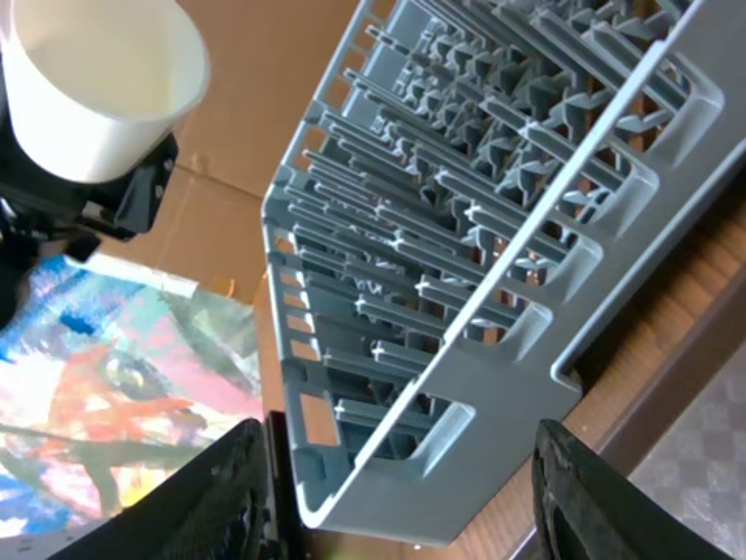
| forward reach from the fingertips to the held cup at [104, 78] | 15.3 cm |
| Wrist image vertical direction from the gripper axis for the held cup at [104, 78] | Up |
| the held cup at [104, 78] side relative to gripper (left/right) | Left |
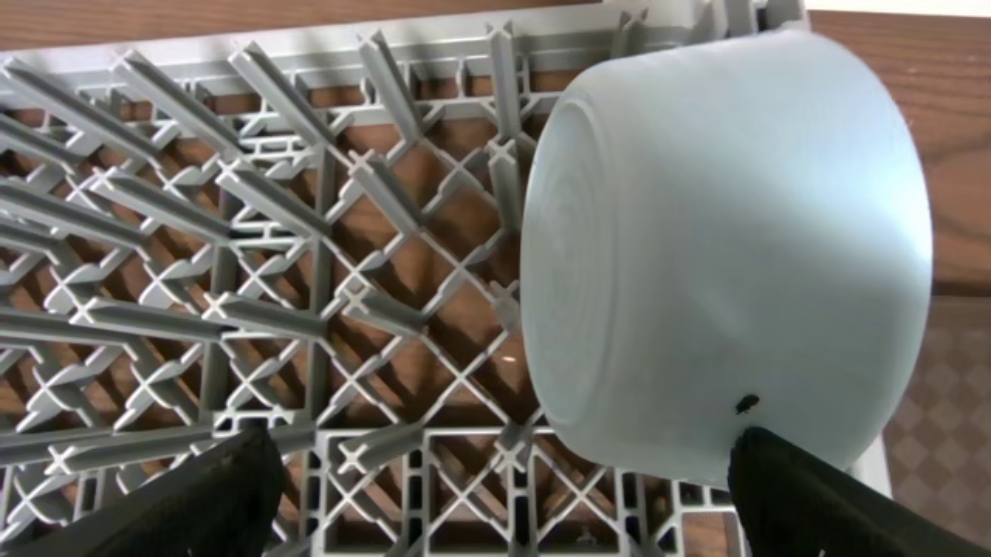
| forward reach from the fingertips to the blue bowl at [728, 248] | 0.9 cm |
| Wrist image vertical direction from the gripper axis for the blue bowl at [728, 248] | Up |
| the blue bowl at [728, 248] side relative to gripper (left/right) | Right |
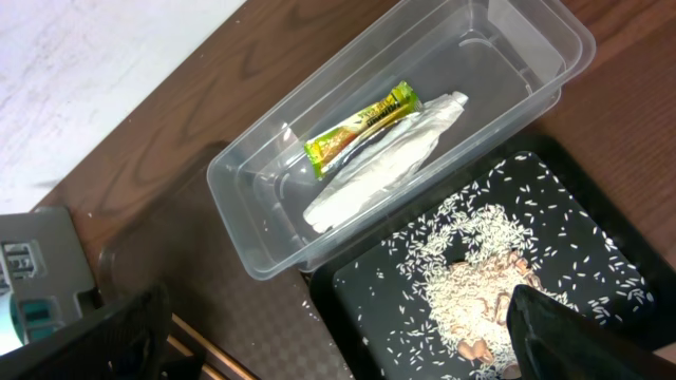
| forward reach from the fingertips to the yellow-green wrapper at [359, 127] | 28.7 cm |
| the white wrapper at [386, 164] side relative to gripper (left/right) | Right |
